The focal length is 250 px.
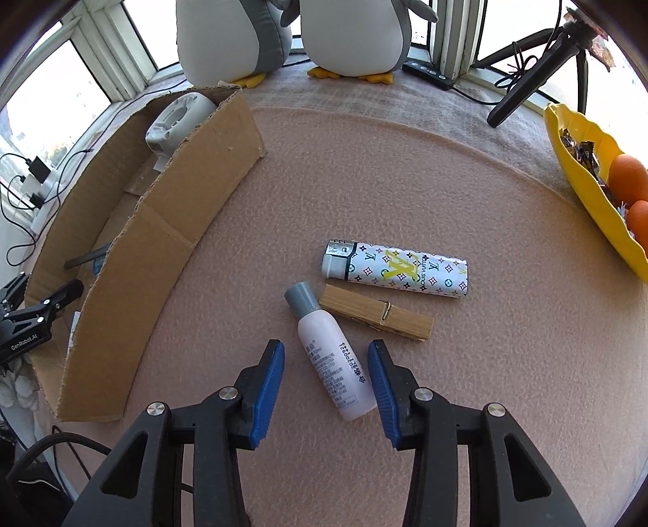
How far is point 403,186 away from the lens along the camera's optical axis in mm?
155

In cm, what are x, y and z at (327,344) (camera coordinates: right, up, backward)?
(0.1, -2.8, -11.1)

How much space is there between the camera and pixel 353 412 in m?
0.103

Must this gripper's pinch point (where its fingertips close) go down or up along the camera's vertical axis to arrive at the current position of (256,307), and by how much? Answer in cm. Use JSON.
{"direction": "up", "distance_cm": 2.2}

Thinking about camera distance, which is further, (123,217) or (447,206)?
(123,217)

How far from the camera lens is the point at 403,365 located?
0.120 meters

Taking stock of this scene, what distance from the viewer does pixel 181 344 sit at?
13.6cm

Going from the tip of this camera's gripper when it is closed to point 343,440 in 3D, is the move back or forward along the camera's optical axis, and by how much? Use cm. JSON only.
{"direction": "back", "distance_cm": 2.0}

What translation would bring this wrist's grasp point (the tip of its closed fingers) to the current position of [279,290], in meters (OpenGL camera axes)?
(-0.027, 0.032, -0.012)

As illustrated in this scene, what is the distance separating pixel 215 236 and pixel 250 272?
4.1cm

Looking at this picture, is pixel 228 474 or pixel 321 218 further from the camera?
pixel 321 218

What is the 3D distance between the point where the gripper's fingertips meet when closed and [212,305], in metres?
0.075

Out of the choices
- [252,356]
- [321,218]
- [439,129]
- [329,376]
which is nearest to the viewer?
[329,376]

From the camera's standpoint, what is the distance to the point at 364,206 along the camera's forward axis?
0.501 ft

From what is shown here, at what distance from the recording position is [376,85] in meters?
0.209

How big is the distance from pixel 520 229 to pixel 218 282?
8.25 inches

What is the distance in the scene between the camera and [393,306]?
0.118 meters

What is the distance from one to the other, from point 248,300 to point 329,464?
0.337 ft

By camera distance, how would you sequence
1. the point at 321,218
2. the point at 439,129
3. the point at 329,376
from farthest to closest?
the point at 439,129, the point at 321,218, the point at 329,376

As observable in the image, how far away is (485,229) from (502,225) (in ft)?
0.057

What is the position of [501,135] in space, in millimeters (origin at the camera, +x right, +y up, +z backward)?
(175, 145, -170)

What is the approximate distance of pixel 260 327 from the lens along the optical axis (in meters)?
0.135

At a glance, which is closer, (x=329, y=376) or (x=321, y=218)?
(x=329, y=376)

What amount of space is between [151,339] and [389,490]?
6.92 inches

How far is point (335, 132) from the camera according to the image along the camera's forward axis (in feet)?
0.593

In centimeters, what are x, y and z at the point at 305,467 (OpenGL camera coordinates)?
(-1.0, -9.8, -10.6)

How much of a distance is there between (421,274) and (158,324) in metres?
0.169
